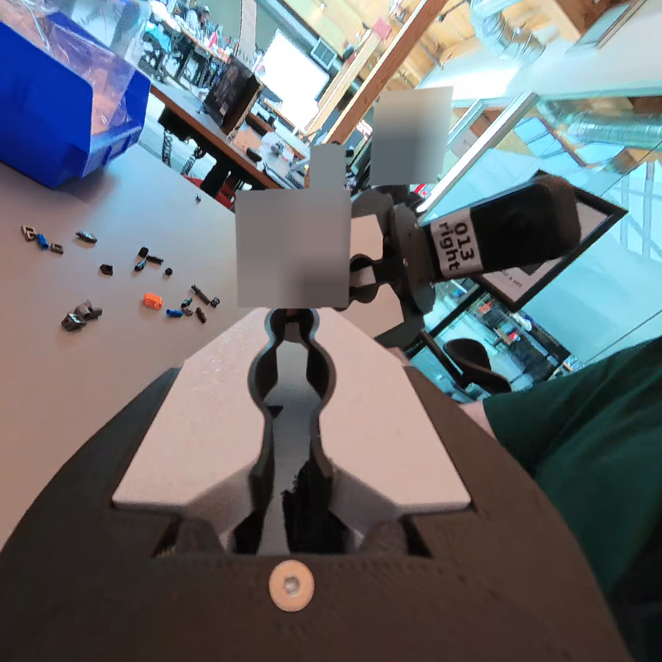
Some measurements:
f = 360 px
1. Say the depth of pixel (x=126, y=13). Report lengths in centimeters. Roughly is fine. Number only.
39
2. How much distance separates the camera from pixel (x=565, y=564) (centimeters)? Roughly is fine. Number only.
6
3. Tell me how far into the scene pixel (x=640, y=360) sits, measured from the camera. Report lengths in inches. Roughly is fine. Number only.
14
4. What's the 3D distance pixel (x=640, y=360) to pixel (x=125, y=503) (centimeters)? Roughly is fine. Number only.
43
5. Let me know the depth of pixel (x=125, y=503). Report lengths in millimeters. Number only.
60
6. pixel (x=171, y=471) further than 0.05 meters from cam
yes
